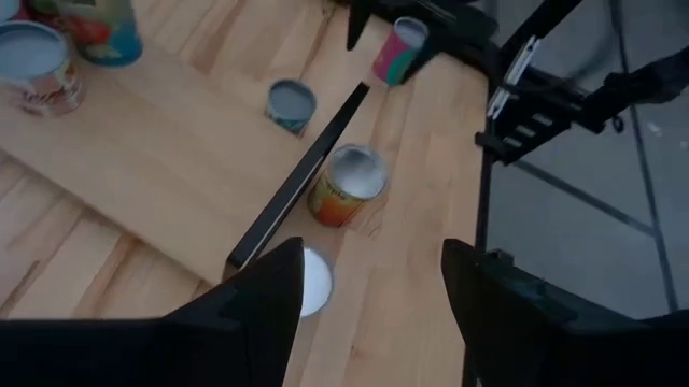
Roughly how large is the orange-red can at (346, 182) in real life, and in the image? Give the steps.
True span ≈ 11.0 cm
Edge pixels: (314, 215), (376, 153)
Span in pixels = √((376 − 314)² + (215 − 153)²) = 88 px
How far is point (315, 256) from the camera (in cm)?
33.1
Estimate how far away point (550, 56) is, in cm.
259.0
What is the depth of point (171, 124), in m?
0.388
